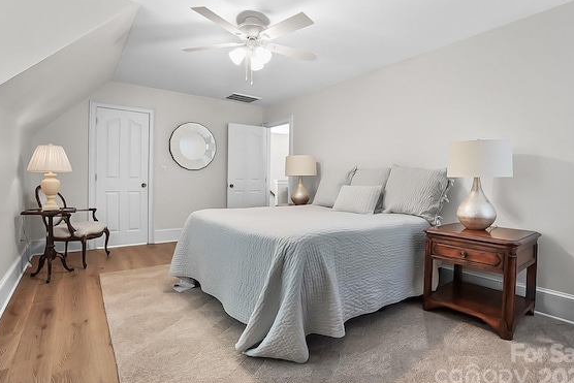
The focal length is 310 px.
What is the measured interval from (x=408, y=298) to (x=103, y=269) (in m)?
3.04

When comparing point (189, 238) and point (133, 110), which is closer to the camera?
point (189, 238)

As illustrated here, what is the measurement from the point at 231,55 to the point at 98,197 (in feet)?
9.77

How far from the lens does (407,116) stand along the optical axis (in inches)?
130

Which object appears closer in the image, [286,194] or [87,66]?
[87,66]

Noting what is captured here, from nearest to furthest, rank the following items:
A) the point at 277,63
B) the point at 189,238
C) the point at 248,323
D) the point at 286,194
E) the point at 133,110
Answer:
1. the point at 248,323
2. the point at 189,238
3. the point at 277,63
4. the point at 133,110
5. the point at 286,194

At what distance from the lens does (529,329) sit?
2136 millimetres

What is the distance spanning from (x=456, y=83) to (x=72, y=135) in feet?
14.7

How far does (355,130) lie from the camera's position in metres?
3.89

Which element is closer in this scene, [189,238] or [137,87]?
[189,238]

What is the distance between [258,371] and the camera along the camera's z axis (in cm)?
163

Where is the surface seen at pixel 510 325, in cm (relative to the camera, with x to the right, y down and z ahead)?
(140, 84, 198)

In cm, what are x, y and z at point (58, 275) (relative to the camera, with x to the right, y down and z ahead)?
(-227, 83, 314)

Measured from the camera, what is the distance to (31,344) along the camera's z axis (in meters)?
1.87

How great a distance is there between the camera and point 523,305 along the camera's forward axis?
2.24 metres

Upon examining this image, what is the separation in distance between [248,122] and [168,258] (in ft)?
8.90

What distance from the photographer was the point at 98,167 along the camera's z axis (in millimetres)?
4221

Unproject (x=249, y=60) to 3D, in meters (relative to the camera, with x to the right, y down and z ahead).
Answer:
(-0.32, -1.11, 2.62)

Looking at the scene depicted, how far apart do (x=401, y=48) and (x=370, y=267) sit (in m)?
2.16

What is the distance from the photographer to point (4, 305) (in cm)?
235

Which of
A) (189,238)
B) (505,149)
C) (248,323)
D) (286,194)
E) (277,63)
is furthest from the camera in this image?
(286,194)

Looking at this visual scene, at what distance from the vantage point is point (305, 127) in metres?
4.68

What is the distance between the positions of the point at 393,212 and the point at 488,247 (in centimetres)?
92
